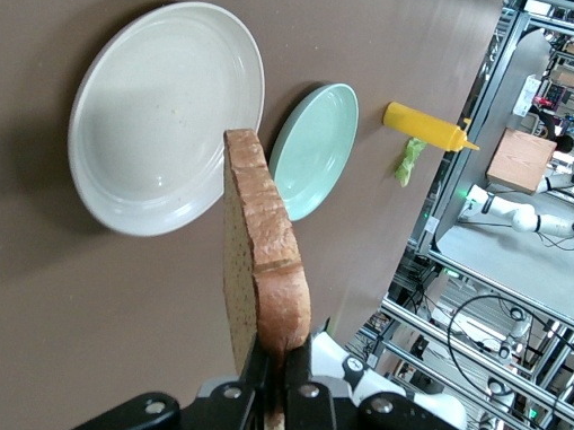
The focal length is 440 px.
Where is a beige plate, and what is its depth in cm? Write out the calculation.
Pixel: (147, 131)
Opposite edges: (102, 224), (224, 9)
Apparent size = sqrt((224 - 102)^2 + (224 - 9)^2) = 247 px
True size: about 20.1 cm
Depth = focal length * true size / apparent size = 440 * 20.1 / 247 = 35.8 cm
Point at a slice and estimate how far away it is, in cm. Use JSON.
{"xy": [259, 255], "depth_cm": 15.4}
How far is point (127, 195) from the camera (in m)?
0.371
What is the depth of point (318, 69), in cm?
56.6
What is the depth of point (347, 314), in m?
1.340
